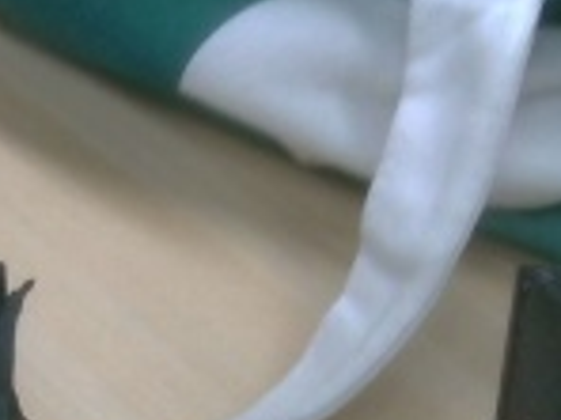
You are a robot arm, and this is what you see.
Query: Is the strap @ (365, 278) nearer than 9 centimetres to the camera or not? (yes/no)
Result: No.
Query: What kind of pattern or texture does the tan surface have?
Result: Faint wood-like grain
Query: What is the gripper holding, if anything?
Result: Nothing
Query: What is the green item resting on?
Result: The green item is on a light tan, wood-like surface.
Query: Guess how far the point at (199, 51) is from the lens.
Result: Roughly 18.7 centimetres.
